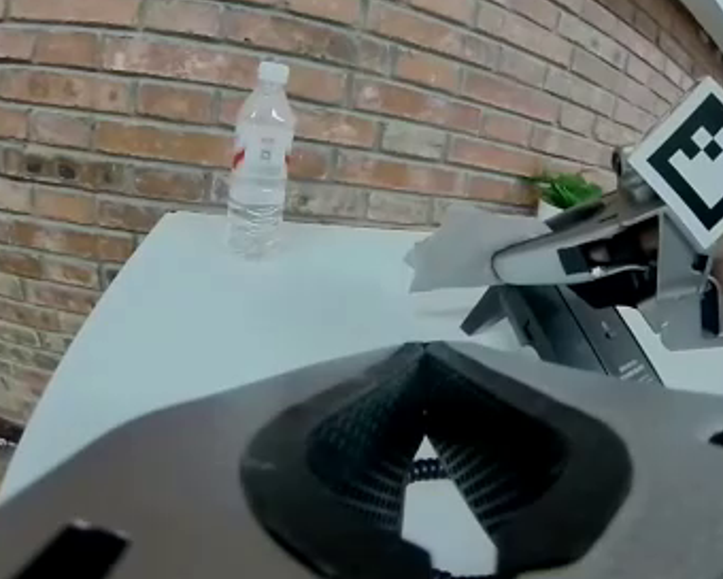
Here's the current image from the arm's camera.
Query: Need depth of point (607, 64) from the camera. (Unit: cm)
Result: 44.4 cm.
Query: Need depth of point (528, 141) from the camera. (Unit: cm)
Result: 51.4 cm.
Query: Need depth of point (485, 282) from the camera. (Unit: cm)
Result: 25.2 cm.
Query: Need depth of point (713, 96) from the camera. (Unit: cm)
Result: 7.9 cm.
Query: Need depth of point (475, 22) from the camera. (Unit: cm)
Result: 37.1 cm.
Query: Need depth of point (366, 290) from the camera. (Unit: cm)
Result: 39.1 cm.
